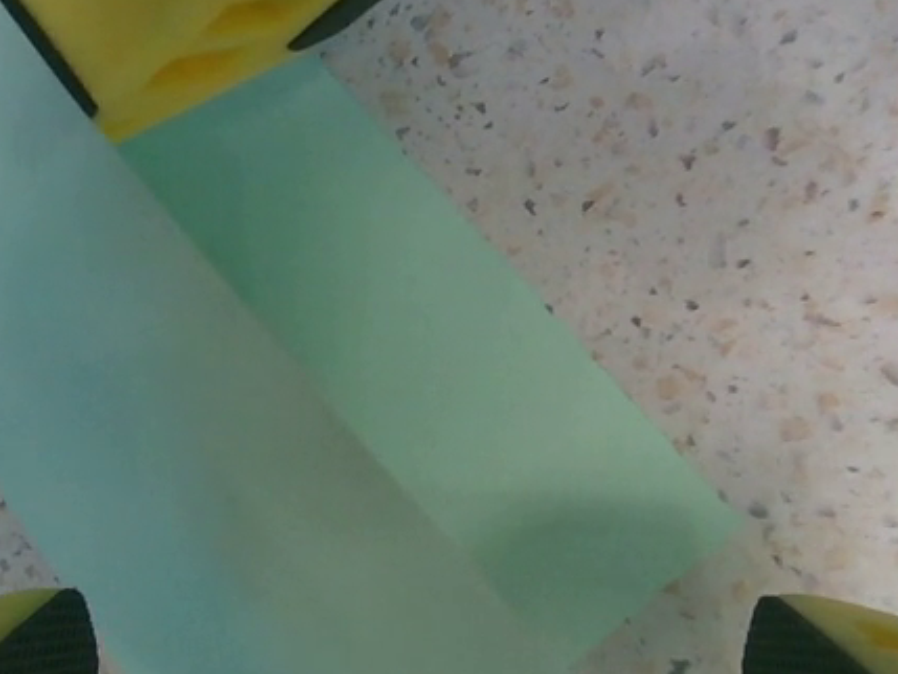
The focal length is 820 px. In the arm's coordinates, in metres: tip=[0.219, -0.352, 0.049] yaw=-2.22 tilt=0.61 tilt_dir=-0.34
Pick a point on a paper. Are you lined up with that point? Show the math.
Paper: pixel (478, 398)
Going straight down, the gripper lands at: (468, 572)
Gap right in the picture ≈ 0.002 m
Gap up in the picture ≈ 0.028 m
Picture right, in the arm's axes = (cos(yaw), sin(yaw)) = (cos(-2.22), sin(-2.22)) = (-0.605, -0.797)
Picture up, in the arm's axes = (-sin(yaw), cos(yaw)) = (0.797, -0.605)
Move = gap right * picture right + gap up * picture up = 0.002 * (-0.605, -0.797) + 0.028 * (0.797, -0.605) = (0.021, -0.019) m
Goal = tip + move = (0.219, -0.352) + (0.021, -0.019) = (0.240, -0.371) m
Length of the move = sqrt(0.021^2 + (-0.019)^2) = 0.028 m
Lined up (within 0.02 m)? 0.028 >= 0.02, so no
